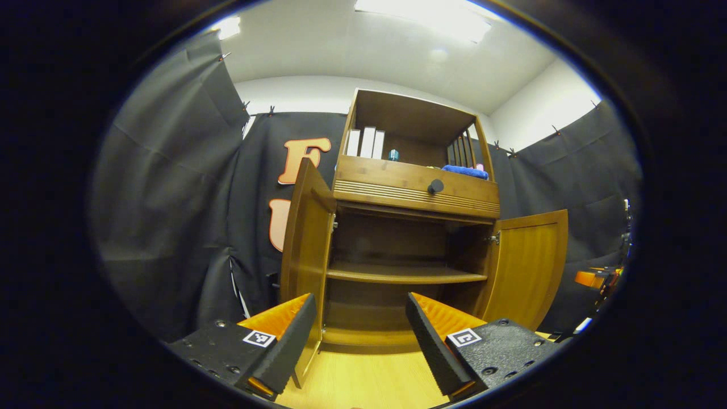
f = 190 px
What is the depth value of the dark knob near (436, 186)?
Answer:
47.0 cm
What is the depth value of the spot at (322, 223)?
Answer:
33.8 cm
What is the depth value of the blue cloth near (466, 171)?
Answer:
56.3 cm
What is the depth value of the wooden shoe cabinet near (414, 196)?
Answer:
49.6 cm
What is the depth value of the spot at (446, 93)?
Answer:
209.2 cm
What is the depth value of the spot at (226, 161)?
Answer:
78.4 cm
